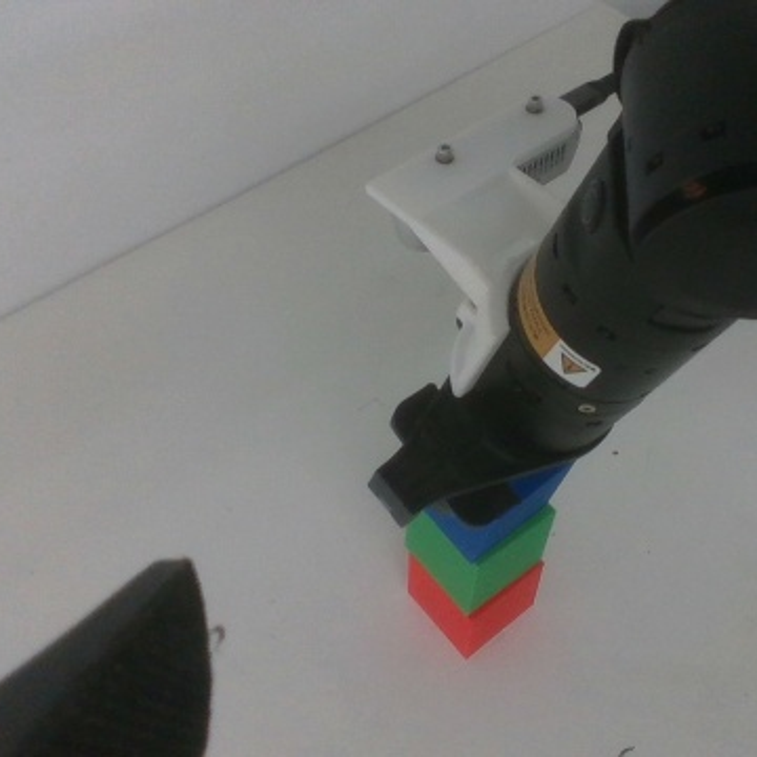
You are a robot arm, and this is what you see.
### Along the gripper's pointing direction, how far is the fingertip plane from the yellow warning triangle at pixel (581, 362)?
approximately 0.149 metres

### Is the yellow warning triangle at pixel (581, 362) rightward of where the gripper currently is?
yes

